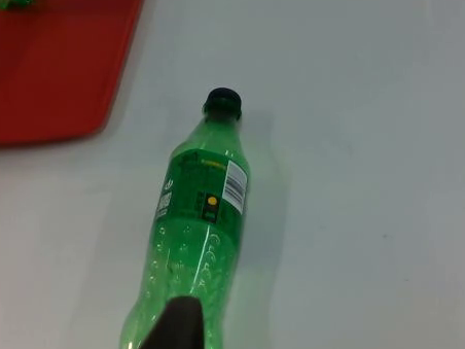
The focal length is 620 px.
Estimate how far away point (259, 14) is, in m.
0.634
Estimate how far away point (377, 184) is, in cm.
48.8
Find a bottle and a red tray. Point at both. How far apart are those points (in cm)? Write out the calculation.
Bottle: pixel (198, 221), depth ≈ 40.1 cm
Red tray: pixel (24, 76), depth ≈ 58.7 cm
Gap in the image plane ≈ 20.9 cm
Depth gap = 58.7 - 40.1 = 18.6 cm
Total distance = √(gap in the image plane² + depth gap²) = √(20.9² + 18.6²) = 28.0 cm
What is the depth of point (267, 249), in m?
0.456
